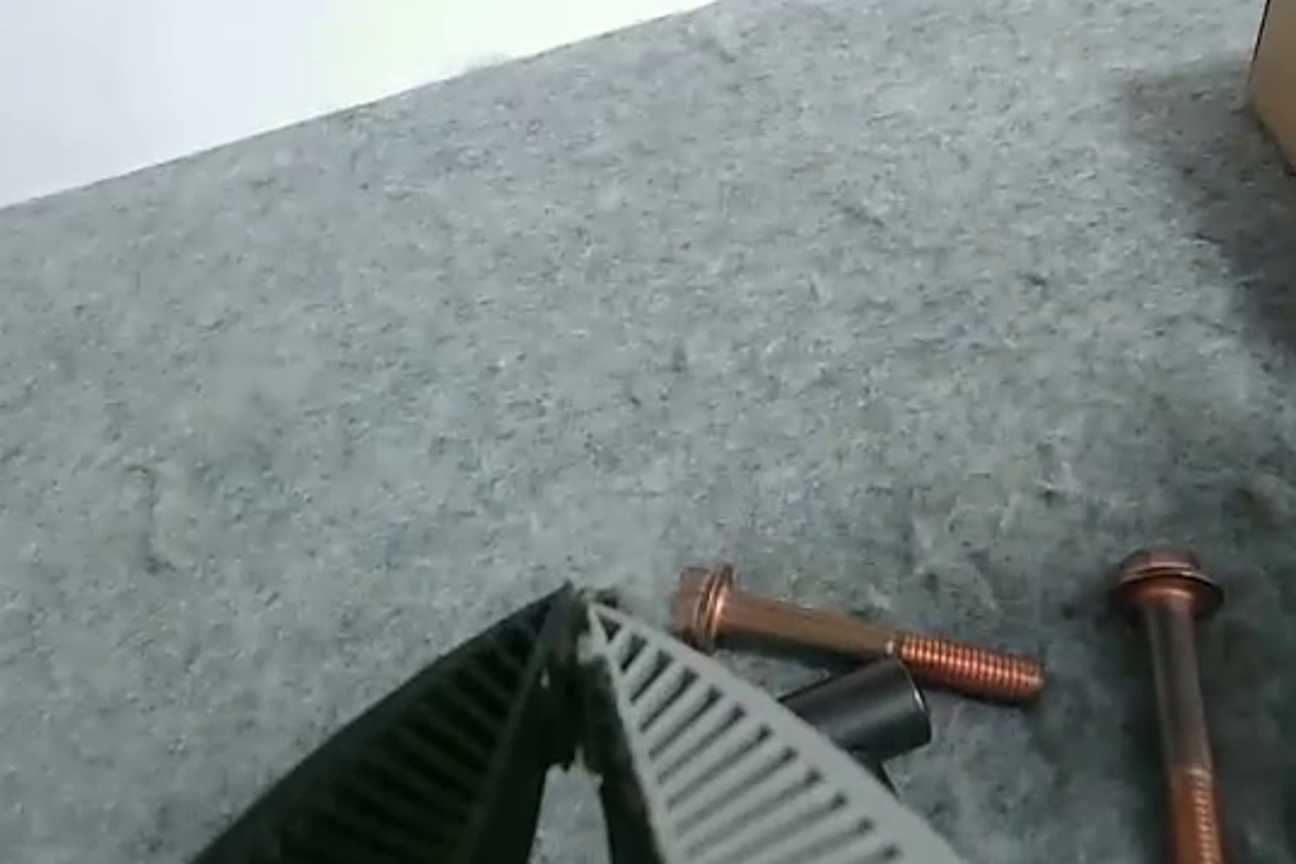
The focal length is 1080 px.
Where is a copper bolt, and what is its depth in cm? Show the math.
Location: (715, 614)
Edges: (677, 601), (1040, 664)
Size in the image = √((1040 - 677)² + (664 - 601)²) = 368 px
Physical size ≈ 7.2 cm
Depth = focal length · physical size / size in the image = 1080 · 7.2 / 368 = 21.1 cm
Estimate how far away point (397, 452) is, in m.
0.291
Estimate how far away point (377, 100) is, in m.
0.431
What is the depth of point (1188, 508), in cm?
23.3
